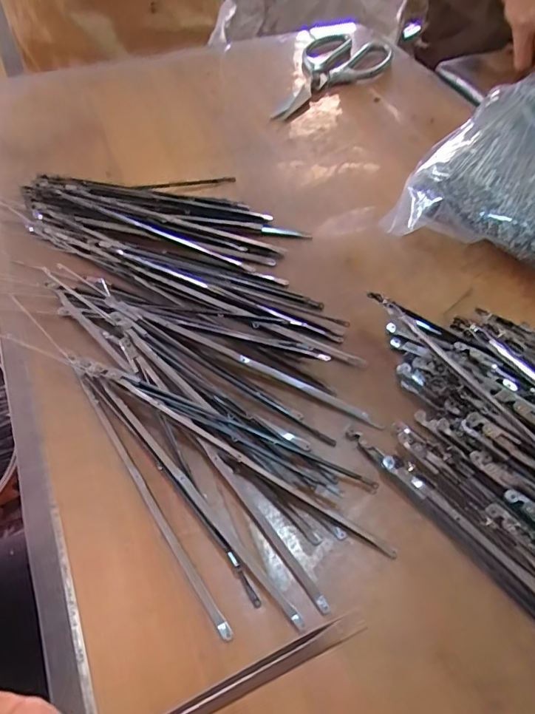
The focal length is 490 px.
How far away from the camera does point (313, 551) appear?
0.245 m

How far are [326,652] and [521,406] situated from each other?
0.153 metres

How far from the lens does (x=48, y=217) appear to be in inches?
14.71

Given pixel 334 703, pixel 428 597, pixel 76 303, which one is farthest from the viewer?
pixel 76 303

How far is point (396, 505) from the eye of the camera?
0.259m

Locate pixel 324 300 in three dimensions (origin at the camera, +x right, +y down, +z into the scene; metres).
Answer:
(0.040, -0.040, 0.344)

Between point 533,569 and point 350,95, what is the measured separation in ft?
1.557

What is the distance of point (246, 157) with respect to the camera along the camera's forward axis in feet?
1.396

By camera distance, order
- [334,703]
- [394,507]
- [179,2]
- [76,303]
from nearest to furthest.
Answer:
[334,703] < [394,507] < [76,303] < [179,2]

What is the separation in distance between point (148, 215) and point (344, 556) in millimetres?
279

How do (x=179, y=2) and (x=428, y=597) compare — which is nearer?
(x=428, y=597)

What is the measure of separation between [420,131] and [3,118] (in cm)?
40.6

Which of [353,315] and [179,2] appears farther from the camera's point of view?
[179,2]

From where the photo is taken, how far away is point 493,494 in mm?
248

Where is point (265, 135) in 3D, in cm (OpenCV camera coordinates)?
(-0.2, -21.5, 47.5)

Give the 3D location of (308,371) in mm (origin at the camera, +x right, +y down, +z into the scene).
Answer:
(26, 9, 310)

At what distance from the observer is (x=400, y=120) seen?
0.495 meters

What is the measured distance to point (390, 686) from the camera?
21.1 centimetres

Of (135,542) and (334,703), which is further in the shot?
(135,542)

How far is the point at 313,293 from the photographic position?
0.347m

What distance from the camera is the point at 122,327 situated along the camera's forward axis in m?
0.311

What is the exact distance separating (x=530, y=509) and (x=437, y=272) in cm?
18.7

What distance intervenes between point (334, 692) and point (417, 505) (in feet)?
0.314
